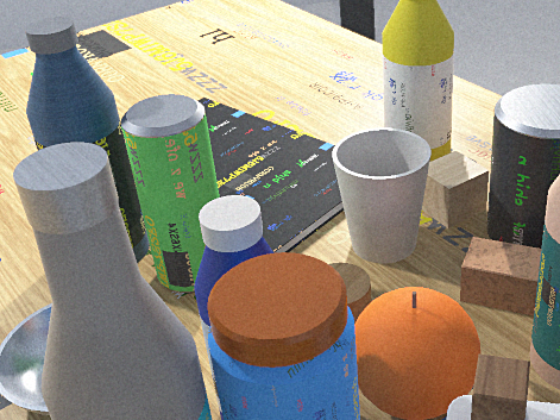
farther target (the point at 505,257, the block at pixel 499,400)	The point at 505,257.
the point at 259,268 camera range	0.334 m.
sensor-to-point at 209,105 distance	0.777 m.
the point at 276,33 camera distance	0.940 m.
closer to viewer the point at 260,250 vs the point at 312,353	The point at 312,353.
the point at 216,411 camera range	0.471 m.
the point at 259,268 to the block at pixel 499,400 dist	0.120 m.
